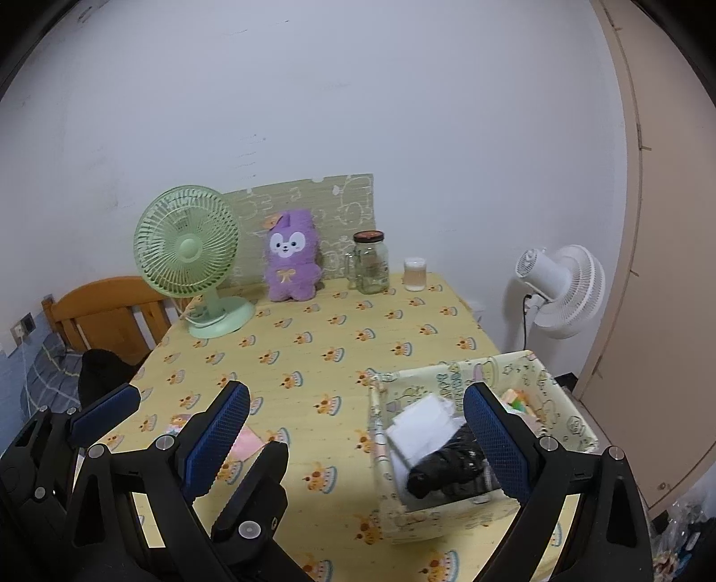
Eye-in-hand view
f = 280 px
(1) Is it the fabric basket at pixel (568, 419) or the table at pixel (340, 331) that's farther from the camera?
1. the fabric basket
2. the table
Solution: 2.
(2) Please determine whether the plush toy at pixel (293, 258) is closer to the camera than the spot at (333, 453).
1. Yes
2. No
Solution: 2.
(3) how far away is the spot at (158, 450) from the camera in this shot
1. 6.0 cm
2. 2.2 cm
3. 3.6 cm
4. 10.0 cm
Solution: 1.
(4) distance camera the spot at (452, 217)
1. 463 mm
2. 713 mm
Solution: 2.
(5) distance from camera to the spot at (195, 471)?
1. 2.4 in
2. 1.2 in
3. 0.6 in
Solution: 1.
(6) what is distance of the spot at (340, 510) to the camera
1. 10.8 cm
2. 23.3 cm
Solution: 2.
